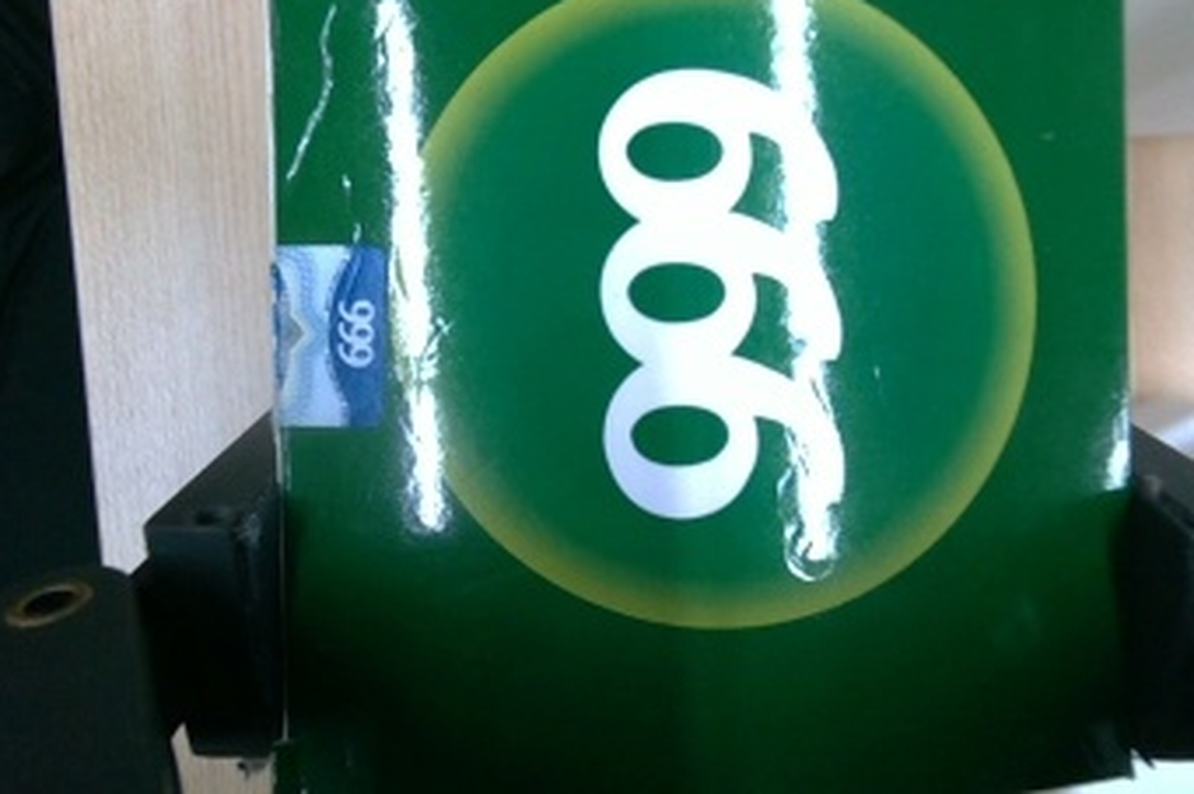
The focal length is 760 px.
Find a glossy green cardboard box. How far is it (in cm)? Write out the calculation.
Location: (702, 264)
Endpoints: (278, 372), (1122, 372)
Size in the image = 1122 - 278 = 844 px
Actual size: about 6.6 cm
Distance = focal length * actual size / size in the image = 760 * 6.6 / 844 = 5.9 cm
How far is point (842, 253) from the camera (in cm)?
5.7
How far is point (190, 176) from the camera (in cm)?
16.1
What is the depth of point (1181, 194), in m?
0.179
